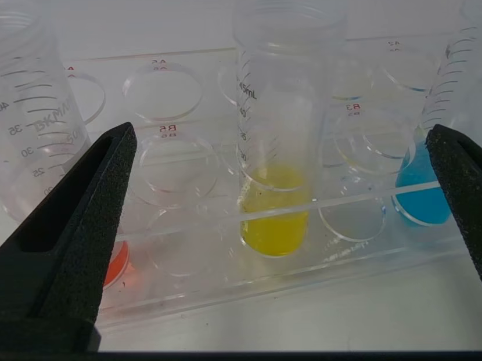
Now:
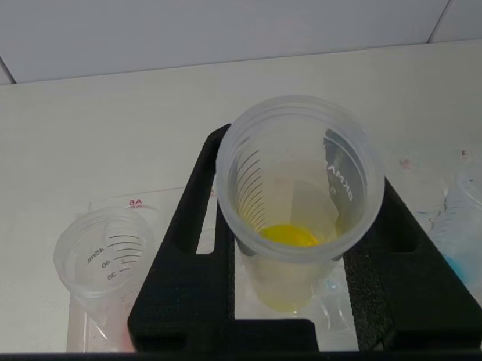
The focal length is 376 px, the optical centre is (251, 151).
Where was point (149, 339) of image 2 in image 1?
on the gripper
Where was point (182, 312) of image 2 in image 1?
on the gripper
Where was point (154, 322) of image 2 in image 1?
on the gripper
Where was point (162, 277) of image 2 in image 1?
on the gripper
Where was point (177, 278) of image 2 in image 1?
on the gripper
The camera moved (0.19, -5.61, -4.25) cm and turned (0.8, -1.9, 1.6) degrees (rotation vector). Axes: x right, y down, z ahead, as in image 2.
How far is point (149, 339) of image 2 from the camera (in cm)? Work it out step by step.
Match in image 1: it moves with the camera, so can't triangulate
Depth ≈ 6.4 cm
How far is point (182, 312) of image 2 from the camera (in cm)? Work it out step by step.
Match in image 1: it moves with the camera, so can't triangulate
Depth ≈ 6.6 cm
